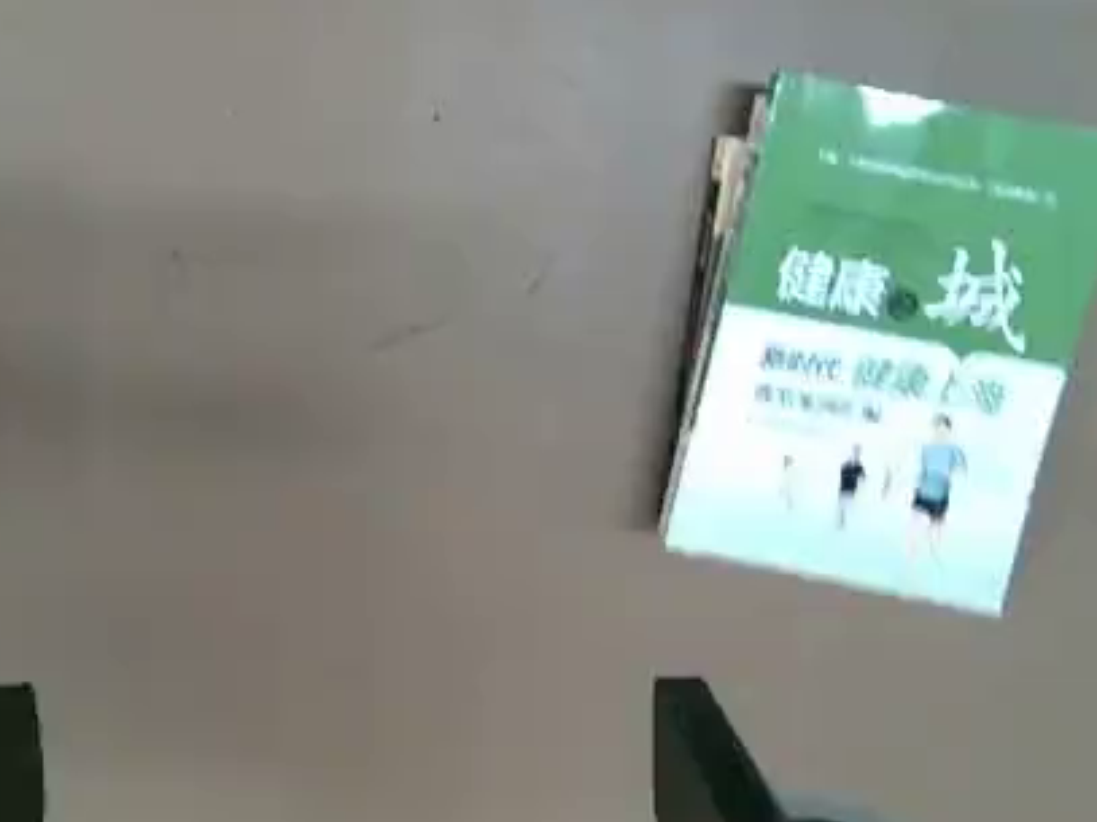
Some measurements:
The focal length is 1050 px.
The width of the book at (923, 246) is 18.0 cm.
